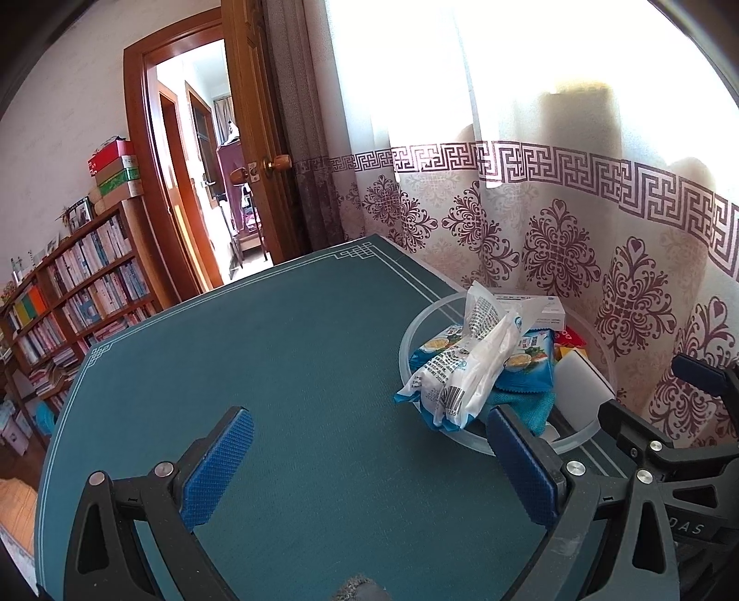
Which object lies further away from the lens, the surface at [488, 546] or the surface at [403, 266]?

The surface at [403, 266]

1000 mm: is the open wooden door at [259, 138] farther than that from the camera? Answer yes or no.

No

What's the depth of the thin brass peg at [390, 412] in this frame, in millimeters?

No thin brass peg in view

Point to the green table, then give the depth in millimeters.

[287, 351], 352 mm

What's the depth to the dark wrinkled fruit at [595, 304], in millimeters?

No dark wrinkled fruit visible

